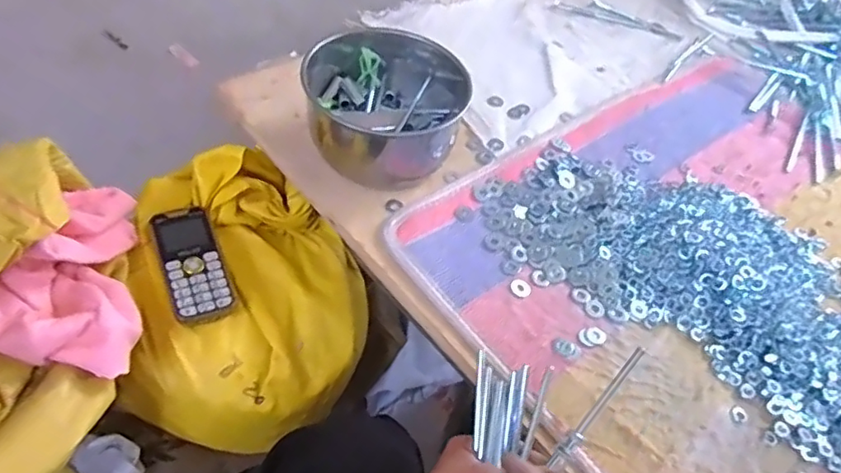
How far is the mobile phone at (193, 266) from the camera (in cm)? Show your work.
Edge pixels: (177, 211), (208, 321)
Actual span across the view ≈ 11.2 cm
Span in pixels = √((208 − 177)² + (321 − 211)²) = 114 px
Focal length ≈ 570 px
Distance = focal length × actual span ÷ span in pixels = 570 × 11.2 ÷ 114 = 56.0 cm
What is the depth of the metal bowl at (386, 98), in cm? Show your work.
Edge pixels: (302, 86), (472, 86)
Actual span across the view ≈ 17.8 cm
Span in pixels = 472 − 302 = 170 px
Distance = focal length × actual span ÷ span in pixels = 570 × 17.8 ÷ 170 = 59.7 cm
